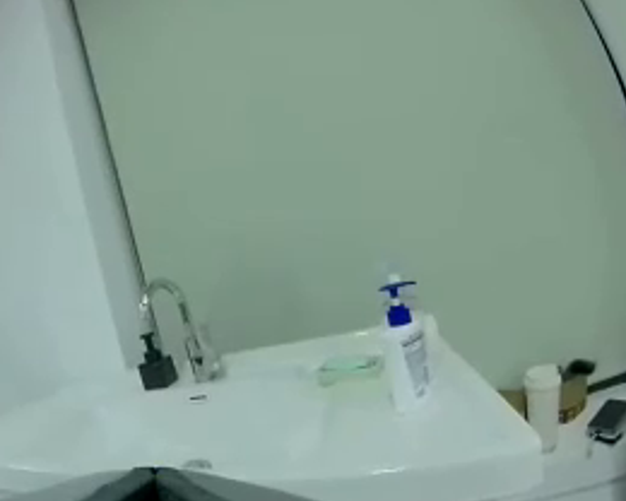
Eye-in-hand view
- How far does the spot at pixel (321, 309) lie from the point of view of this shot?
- Estimated at 103.1 centimetres.
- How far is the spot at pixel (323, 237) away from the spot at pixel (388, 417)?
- About 61.2 centimetres apart.
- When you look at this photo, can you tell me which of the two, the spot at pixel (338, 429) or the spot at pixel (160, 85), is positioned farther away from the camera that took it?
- I'd go with the spot at pixel (160, 85).
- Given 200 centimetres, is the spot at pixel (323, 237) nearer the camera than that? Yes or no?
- Yes
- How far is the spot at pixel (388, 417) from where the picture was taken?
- The depth is 47.9 centimetres.
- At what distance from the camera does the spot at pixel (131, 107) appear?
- The camera is 106.2 centimetres from the spot at pixel (131, 107).
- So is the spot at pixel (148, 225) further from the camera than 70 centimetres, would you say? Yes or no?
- Yes
